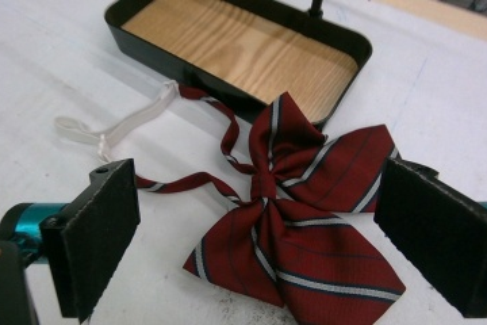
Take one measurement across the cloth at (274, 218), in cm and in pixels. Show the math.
Actual size ≈ 10.7 cm
Endpoints: (249, 296), (307, 121)
Size in pixels = sqrt((307 - 249)^2 + (296 - 121)^2) = 184 px
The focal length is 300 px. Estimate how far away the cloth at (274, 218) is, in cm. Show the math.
Depth = focal length * actual size / size in pixels = 300 * 10.7 / 184 = 17.4 cm
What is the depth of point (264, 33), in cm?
25.0
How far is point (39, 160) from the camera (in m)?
0.209
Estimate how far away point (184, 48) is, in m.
0.246
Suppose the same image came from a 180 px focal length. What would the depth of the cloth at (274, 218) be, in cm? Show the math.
Depth = focal length * actual size / size in pixels = 180 * 10.7 / 184 = 10.5 cm
